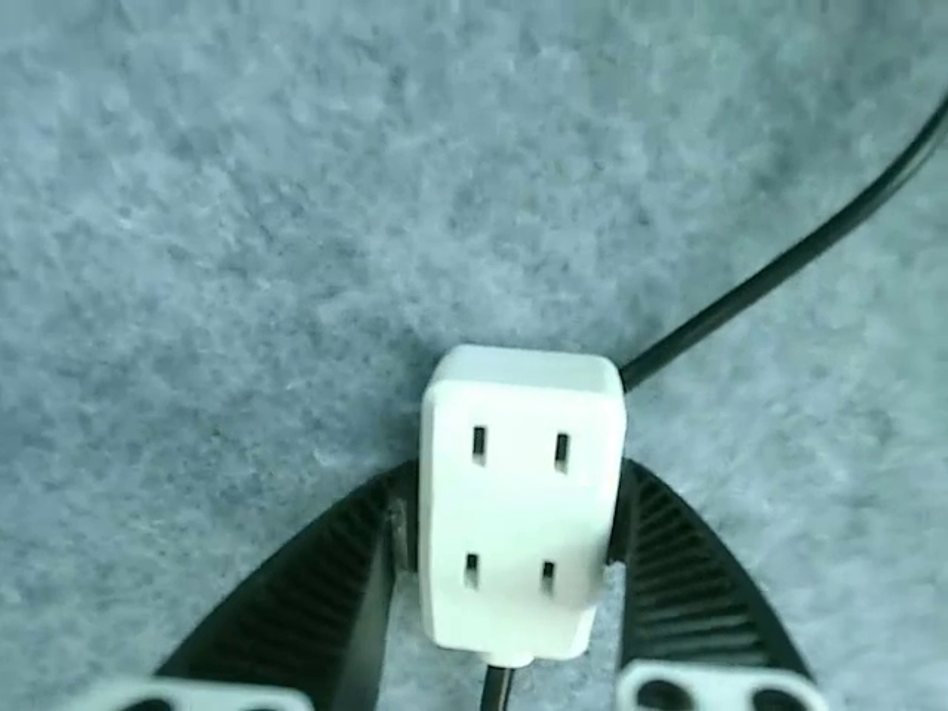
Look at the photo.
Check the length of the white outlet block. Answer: 55 millimetres.
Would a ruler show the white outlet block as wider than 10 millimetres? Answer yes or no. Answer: Yes.
